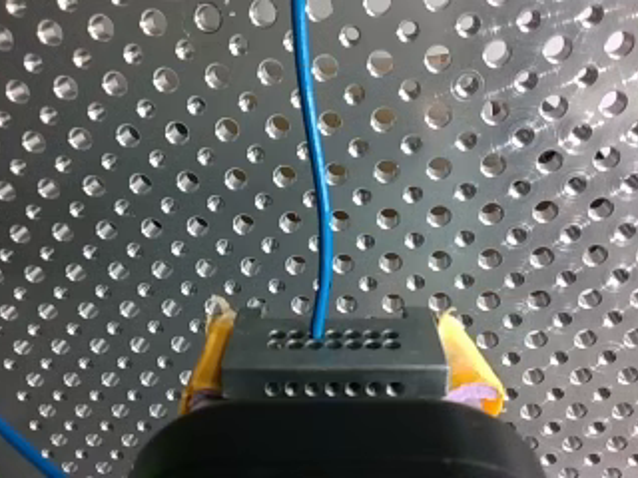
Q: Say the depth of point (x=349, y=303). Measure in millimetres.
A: About 264 millimetres
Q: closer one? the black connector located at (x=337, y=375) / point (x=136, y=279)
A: The black connector located at (x=337, y=375)
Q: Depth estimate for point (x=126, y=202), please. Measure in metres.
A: About 0.253 metres
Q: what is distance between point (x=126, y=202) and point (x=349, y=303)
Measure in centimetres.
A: About 10.5 centimetres
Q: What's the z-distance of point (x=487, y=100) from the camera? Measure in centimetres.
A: About 21.7 centimetres
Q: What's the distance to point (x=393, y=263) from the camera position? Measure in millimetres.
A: About 253 millimetres
